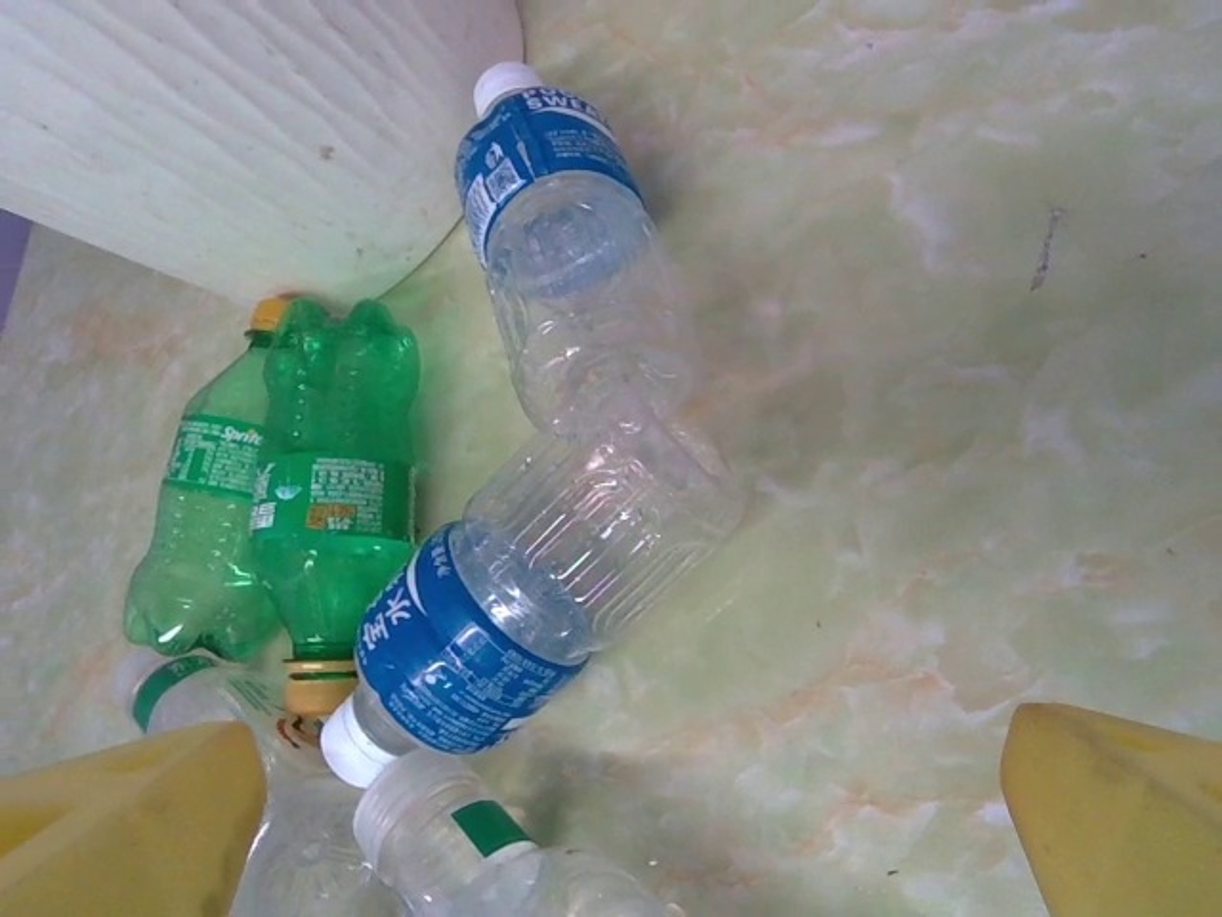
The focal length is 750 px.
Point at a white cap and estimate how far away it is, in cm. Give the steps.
Position in the image: (506, 77)
Edge pixels: (473, 99), (532, 67)
Span in pixels = √((532 − 473)² + (99 − 67)²) = 67 px
Real span ≈ 2.7 cm
Distance from the camera = focal length × real span ÷ span in pixels = 750 × 2.7 ÷ 67 = 30.2 cm
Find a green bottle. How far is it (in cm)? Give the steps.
Position in the image: (337, 478)
Edge pixels: (255, 505), (411, 510)
Span in pixels = √((411 − 255)² + (510 − 505)²) = 156 px
Real span ≈ 5.7 cm
Distance from the camera = focal length × real span ÷ span in pixels = 750 × 5.7 ÷ 156 = 27.4 cm
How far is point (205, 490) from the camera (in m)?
0.304
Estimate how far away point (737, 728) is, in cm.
22.7
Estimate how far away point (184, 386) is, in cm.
44.3
